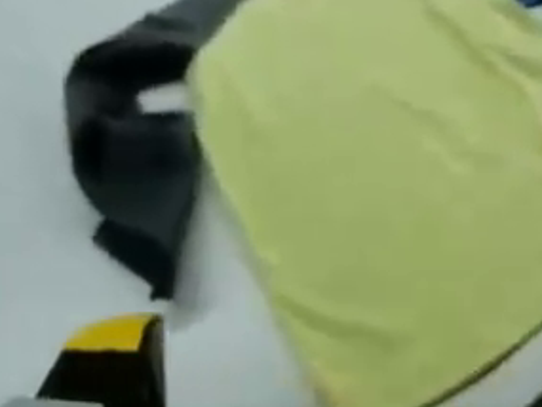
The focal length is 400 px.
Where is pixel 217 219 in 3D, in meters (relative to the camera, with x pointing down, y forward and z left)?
(0.009, 0.219, 0.029)

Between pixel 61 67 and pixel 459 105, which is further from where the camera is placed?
pixel 61 67

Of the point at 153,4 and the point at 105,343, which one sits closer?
the point at 105,343

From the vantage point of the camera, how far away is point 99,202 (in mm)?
209

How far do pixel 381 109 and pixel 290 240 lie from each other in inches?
4.35

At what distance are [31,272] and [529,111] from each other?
0.347 m

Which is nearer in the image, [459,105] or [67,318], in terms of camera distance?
[67,318]

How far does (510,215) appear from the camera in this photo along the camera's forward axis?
19.7 centimetres

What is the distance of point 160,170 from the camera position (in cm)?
22.1

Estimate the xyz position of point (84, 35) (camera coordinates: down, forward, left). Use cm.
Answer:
(-15.5, 35.0, 19.5)

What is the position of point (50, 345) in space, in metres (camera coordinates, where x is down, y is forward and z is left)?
(0.077, 0.184, 0.121)

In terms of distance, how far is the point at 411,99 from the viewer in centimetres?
25.5

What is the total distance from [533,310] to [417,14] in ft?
0.892

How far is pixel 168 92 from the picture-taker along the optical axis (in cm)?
28.3

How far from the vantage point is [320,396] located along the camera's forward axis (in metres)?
0.162

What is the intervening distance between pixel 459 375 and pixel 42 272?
224 millimetres

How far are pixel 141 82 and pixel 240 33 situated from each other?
0.093m

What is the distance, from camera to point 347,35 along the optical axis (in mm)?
301

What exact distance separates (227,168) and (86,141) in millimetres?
87

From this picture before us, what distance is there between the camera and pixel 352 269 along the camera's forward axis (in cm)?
19.3

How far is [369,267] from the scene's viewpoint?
192 mm

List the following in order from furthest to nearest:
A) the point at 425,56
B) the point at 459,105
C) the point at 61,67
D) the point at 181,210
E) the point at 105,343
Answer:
the point at 61,67 > the point at 425,56 > the point at 459,105 > the point at 181,210 > the point at 105,343

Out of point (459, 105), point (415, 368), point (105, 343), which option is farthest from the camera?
point (459, 105)
